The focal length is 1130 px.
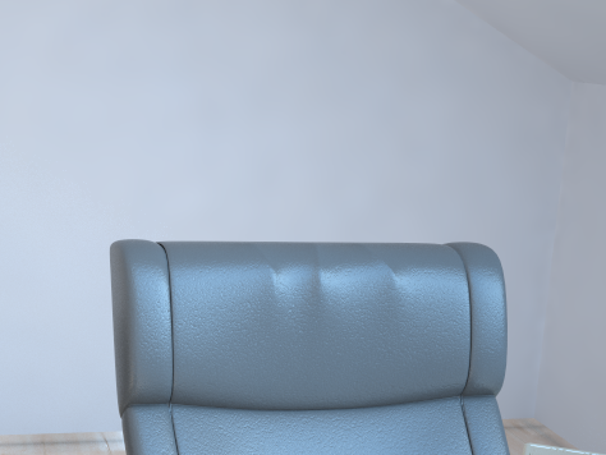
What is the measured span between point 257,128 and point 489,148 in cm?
99

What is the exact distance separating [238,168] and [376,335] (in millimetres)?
2418

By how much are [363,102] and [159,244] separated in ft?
8.47

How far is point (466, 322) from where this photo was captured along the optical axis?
2125 millimetres

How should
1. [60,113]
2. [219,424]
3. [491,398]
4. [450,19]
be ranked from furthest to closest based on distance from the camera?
[450,19] > [60,113] > [491,398] > [219,424]

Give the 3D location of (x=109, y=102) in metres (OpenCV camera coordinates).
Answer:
(-0.73, -0.47, 4.24)

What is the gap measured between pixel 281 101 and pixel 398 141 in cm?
52

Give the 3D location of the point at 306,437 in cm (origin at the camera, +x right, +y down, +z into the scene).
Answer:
(1, 38, 204)

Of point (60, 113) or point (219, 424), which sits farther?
point (60, 113)

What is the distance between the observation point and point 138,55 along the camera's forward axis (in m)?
4.25

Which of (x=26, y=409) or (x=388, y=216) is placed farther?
(x=388, y=216)

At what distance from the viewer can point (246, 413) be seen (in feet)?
6.68

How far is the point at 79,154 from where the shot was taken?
4245 mm

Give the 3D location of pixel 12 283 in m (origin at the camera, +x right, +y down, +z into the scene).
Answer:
(-1.11, 0.21, 4.26)

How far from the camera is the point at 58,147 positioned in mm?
4219

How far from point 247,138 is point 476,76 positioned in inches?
38.5

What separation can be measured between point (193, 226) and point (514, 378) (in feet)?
5.22

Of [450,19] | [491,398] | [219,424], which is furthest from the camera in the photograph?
[450,19]

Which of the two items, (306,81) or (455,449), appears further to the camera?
(306,81)

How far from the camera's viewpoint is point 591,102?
4.65 m

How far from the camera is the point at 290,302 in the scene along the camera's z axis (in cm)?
204

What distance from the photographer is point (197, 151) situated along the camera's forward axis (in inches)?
172

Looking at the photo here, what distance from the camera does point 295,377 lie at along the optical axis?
6.73 ft
